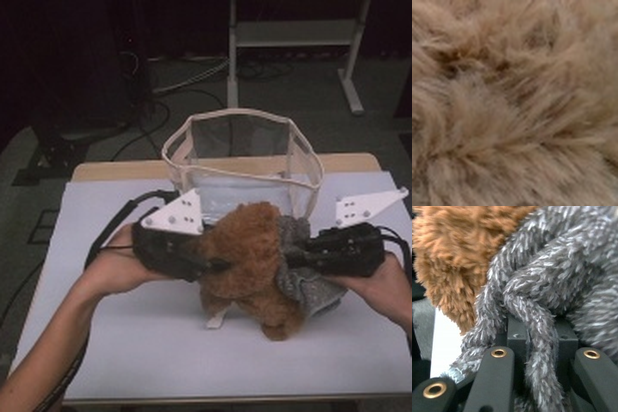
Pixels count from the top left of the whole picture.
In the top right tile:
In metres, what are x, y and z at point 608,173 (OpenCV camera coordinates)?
(0.016, 0.013, 0.085)

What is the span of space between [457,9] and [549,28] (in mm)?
18

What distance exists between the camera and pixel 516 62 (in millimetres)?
85

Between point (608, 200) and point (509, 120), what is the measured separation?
0.02 metres

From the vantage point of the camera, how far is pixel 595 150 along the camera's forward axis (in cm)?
8.6

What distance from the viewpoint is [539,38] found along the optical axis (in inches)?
3.50

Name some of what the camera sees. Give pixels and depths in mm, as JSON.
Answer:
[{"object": "plush toy", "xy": [474, 106], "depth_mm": 82}]

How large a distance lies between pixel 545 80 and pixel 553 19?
0.01 metres

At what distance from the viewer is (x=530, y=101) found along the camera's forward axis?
0.09 m

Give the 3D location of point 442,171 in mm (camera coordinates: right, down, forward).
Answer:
(-13, 12, 79)

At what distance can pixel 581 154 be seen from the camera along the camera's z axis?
3.34 inches

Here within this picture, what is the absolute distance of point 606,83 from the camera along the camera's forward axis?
0.09 m

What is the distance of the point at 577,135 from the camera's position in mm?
86

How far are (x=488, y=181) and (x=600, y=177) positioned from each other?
0.066 ft

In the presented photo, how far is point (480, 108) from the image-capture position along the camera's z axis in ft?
0.27
